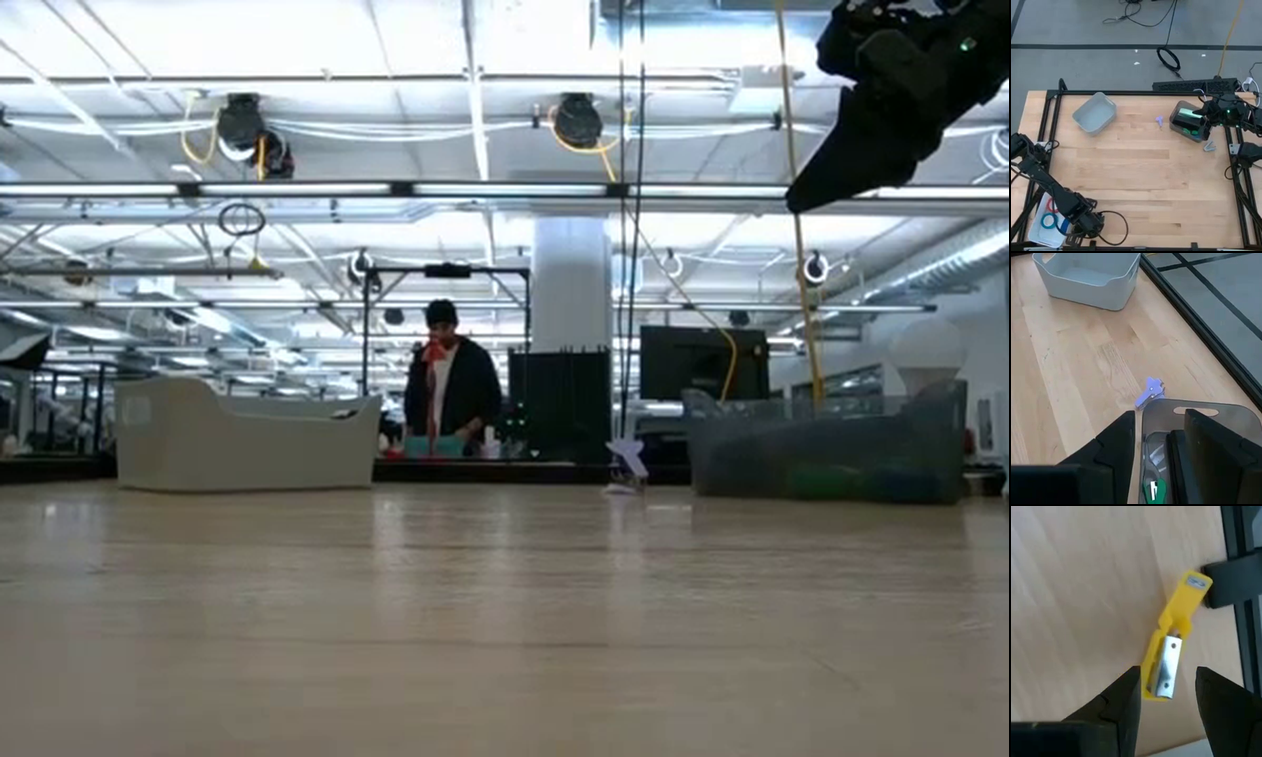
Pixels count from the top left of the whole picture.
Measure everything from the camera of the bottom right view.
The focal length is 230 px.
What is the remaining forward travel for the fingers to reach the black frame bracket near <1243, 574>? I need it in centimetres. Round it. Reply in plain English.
The approach-axis offset between the TCP and the black frame bracket near <1243, 574> is 5 centimetres.

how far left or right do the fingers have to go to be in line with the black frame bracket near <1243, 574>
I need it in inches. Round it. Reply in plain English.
Taken left-right from the claw, the black frame bracket near <1243, 574> is located 2 inches to the right.

